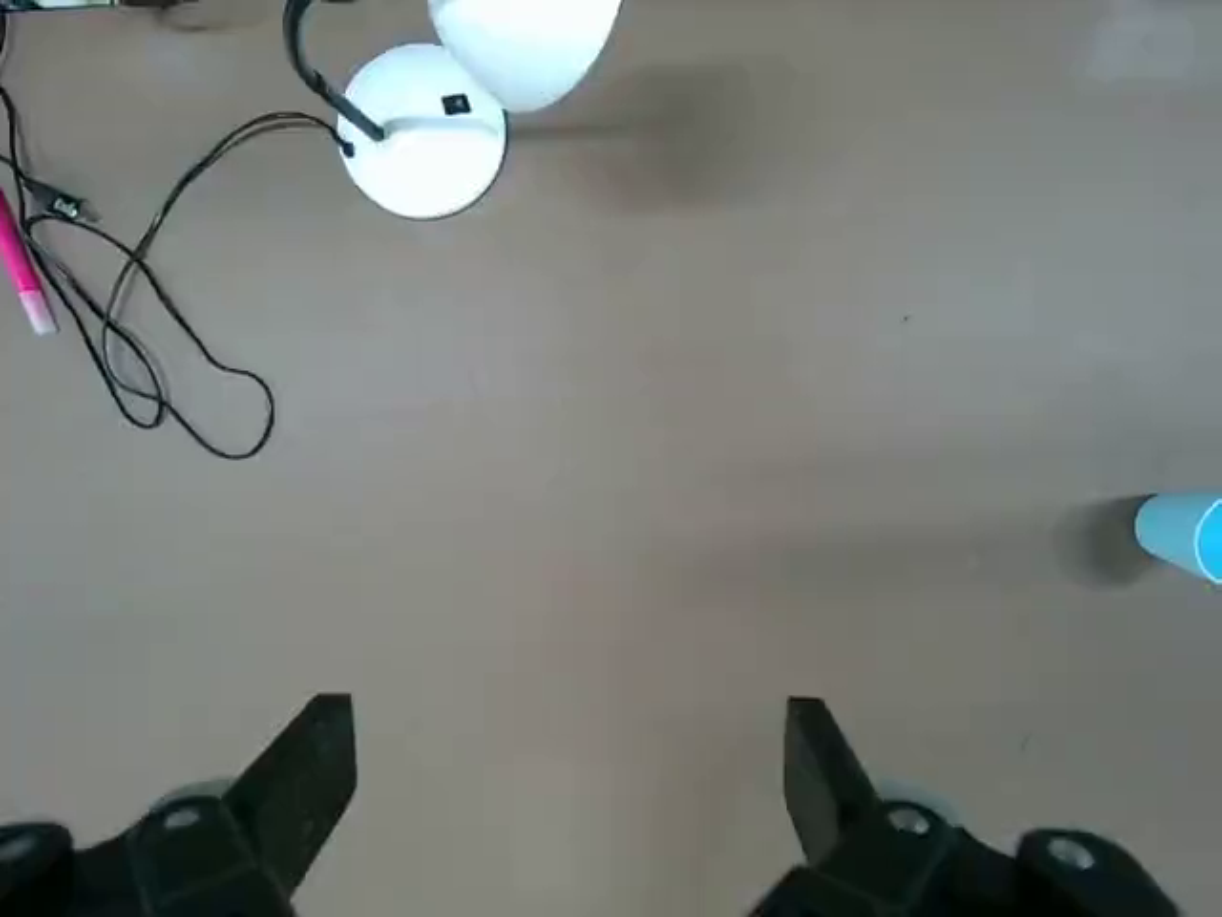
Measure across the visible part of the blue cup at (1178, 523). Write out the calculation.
Actual size ≈ 6.2 cm
Edge pixels: (1178, 493), (1178, 566)
Size in the image = 566 − 493 = 73 px
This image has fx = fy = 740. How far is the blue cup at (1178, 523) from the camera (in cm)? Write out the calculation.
Depth = focal length × actual size ÷ size in the image = 740 × 6.2 ÷ 73 = 62.8 cm
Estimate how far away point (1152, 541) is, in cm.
62.9
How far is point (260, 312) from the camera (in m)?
0.632
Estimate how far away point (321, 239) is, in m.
0.626
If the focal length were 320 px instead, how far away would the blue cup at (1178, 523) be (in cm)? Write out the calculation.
Depth = focal length × actual size ÷ size in the image = 320 × 6.2 ÷ 73 = 27.2 cm
